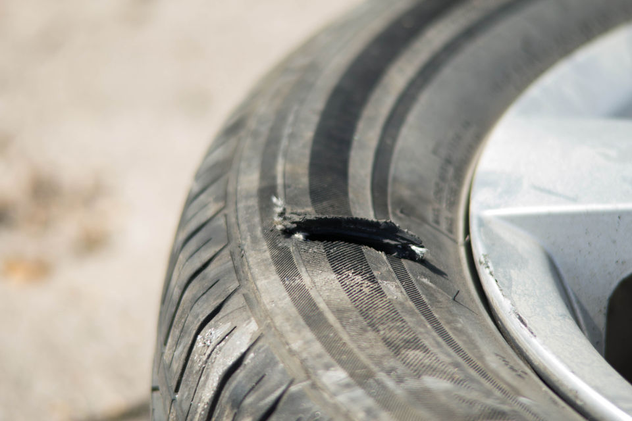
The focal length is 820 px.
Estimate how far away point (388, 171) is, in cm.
36.1
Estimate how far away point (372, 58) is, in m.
0.407
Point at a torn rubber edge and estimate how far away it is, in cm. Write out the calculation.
Location: (349, 231)
Edge pixels: (274, 216), (427, 250)
Apparent size = √((427 - 274)² + (250 - 216)²) = 157 px
Actual size ≈ 6.0 cm
Depth = focal length × actual size / apparent size = 820 × 6.0 / 157 = 31.3 cm
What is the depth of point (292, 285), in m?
0.299
